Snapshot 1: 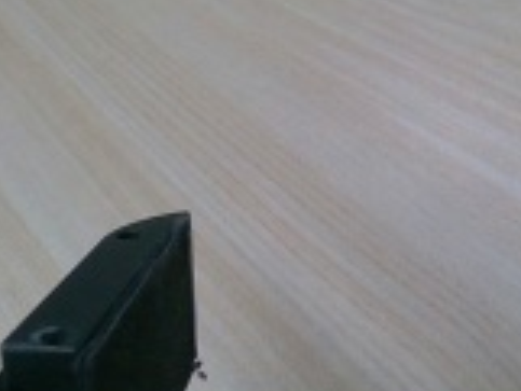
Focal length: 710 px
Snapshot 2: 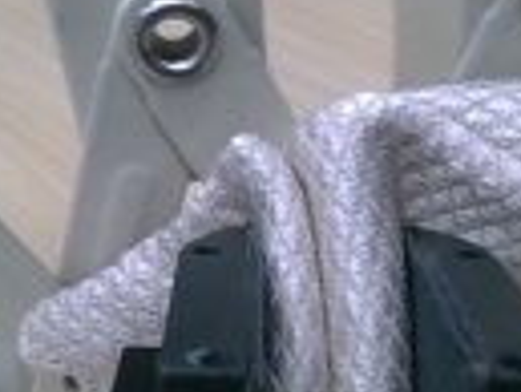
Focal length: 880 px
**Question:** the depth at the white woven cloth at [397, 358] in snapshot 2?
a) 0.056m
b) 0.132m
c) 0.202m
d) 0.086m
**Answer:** d

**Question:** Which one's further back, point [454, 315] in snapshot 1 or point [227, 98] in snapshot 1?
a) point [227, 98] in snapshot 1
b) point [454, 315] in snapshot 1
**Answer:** a

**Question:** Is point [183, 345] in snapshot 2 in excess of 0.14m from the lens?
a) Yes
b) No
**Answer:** b

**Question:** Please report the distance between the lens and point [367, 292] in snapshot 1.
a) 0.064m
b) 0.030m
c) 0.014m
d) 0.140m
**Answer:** d

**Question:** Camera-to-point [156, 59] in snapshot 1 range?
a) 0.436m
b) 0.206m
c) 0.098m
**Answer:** b

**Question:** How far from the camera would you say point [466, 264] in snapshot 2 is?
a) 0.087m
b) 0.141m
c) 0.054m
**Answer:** a

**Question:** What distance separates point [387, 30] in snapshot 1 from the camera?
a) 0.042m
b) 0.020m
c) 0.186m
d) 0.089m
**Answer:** c

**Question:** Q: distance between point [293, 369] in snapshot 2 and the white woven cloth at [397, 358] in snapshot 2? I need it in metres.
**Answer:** 0.011m

